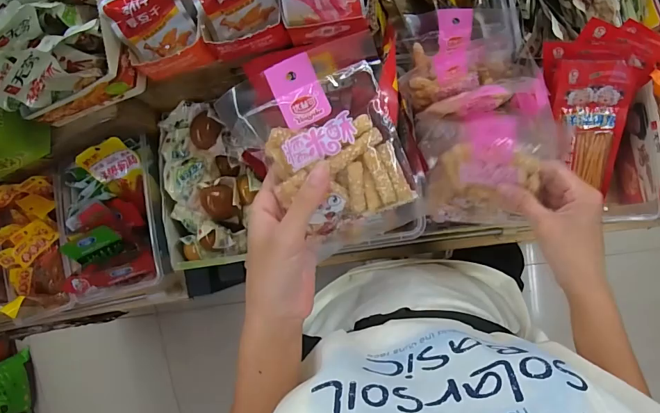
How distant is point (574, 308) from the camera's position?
0.334 metres

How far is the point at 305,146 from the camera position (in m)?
0.316

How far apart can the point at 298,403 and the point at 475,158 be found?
244 mm

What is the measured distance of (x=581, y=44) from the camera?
389 mm

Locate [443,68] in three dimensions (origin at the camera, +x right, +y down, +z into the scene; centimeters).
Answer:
(10.6, -14.1, 40.5)

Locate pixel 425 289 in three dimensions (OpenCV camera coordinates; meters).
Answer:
(0.098, 0.085, 0.429)

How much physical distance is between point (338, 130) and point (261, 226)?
0.092m

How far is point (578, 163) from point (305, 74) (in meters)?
0.355

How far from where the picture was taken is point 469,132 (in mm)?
342

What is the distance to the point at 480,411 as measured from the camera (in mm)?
215

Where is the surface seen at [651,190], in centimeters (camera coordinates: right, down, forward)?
(41.1, -3.8, 44.6)

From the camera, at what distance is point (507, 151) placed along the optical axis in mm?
330

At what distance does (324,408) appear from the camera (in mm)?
244

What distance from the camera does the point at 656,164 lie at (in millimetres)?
422

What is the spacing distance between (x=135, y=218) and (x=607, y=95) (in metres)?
0.588

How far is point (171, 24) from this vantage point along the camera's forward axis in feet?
1.183
